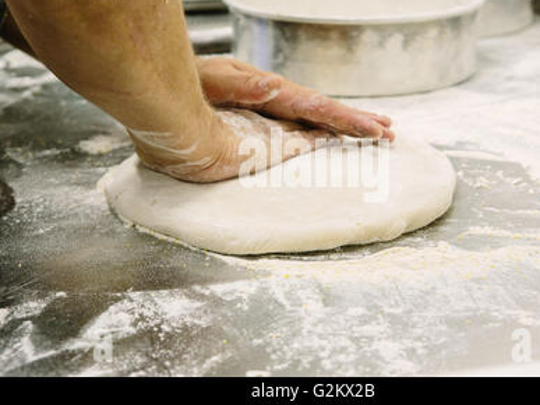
The round metal baking pan @ (359,31) sits 101.3 centimetres from the camera.
The dough @ (295,203) lies at a distance from the round metal baking pan @ (359,31) of about 30.5 centimetres.
A string stretched from the spot at (158,314) to the spot at (341,46) would measure 43.2 centimetres.
Along the camera's viewing axis, the spot at (207,155) is 76.4 centimetres out.
The spot at (341,46) sits 102.4 centimetres from the camera.
In this image, the depth of the dough @ (295,203) is roughly 76.2 centimetres.
